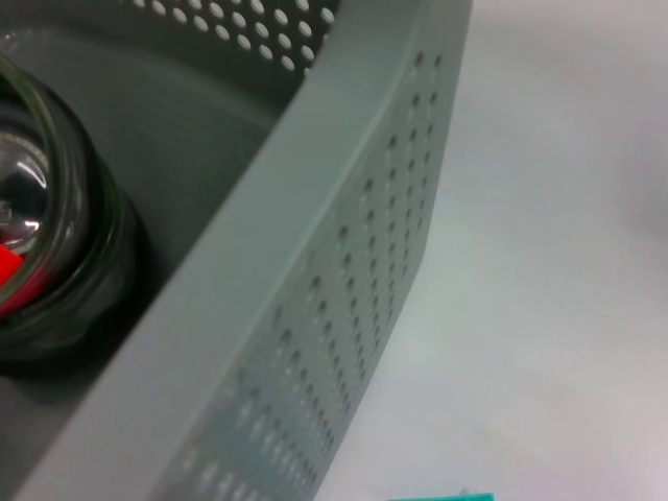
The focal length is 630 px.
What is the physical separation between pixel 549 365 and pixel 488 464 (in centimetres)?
3.9

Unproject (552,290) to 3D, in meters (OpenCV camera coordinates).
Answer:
(0.078, 0.012, 0.223)

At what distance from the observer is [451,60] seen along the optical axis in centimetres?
13.4

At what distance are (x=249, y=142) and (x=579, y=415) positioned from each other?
0.16 m

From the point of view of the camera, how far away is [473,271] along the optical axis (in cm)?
22.9

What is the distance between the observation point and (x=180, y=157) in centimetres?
25.6

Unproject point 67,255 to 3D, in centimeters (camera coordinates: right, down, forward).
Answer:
(-7.0, 0.0, 17.3)

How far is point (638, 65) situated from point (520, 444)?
0.17m

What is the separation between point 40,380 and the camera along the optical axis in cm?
21.9

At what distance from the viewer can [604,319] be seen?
217 millimetres

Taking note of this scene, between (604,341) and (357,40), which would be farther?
(604,341)

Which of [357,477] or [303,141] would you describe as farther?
[357,477]

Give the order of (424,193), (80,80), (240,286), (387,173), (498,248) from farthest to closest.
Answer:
(80,80), (498,248), (424,193), (387,173), (240,286)

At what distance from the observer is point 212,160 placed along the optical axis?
0.25m

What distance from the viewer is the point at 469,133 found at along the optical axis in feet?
0.84

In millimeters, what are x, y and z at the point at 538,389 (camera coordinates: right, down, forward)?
(68, 44, 208)

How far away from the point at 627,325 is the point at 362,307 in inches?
4.55

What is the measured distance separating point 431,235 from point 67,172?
5.07 inches

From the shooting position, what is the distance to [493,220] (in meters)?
0.24

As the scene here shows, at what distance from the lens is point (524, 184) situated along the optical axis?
0.800ft

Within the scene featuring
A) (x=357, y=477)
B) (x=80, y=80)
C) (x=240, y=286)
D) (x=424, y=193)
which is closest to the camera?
(x=240, y=286)

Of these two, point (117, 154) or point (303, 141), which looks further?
point (117, 154)

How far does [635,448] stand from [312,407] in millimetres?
117
